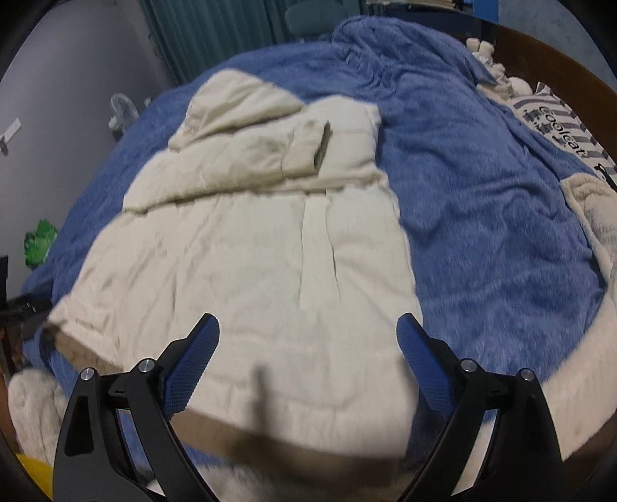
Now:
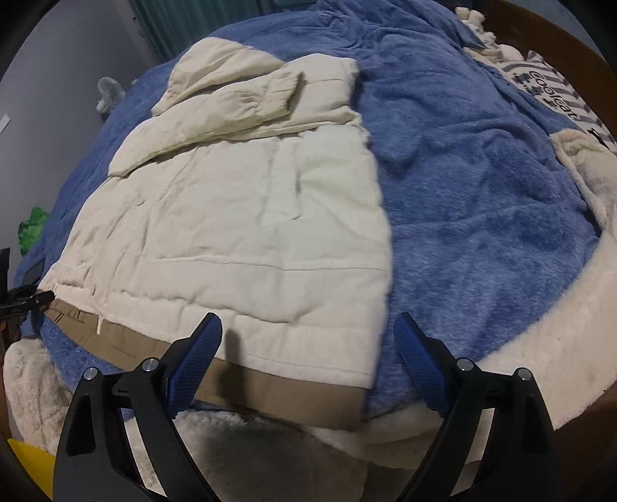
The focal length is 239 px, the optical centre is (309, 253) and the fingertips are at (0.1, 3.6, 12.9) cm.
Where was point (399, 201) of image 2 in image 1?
[426, 277]
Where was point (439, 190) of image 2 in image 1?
[462, 261]
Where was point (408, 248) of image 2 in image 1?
[433, 325]
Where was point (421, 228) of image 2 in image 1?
[444, 301]
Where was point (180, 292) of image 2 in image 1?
[228, 374]
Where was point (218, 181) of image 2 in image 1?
[246, 243]
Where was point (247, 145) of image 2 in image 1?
[274, 202]
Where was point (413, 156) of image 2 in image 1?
[438, 224]
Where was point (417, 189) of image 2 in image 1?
[442, 263]
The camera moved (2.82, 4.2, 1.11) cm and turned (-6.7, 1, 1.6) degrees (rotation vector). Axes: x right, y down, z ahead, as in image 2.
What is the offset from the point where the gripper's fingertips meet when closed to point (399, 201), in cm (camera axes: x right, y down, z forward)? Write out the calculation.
Match in image 1: (426, 277)
Lens distortion: too large to triangulate
Depth ~ 21.9 cm
Right of the camera ~ 8.9 cm
Down from the camera ~ -5.1 cm
From the fingertips = (right, down, depth) - fingertips = (8.9, -5.1, 21.9) - (0.1, 3.6, 12.9) = (8.8, -8.7, 9.0) cm
Between the fingers? no
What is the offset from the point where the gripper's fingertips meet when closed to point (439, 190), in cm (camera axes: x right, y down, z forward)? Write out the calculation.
Match in image 1: (462, 261)
Lens distortion: too large to triangulate
Depth ~ 21.2 cm
Right of the camera ~ 13.4 cm
Down from the camera ~ -6.5 cm
From the fingertips = (right, down, depth) - fingertips = (13.4, -6.5, 21.2) - (0.1, 3.6, 12.9) = (13.3, -10.1, 8.3) cm
Between the fingers? no
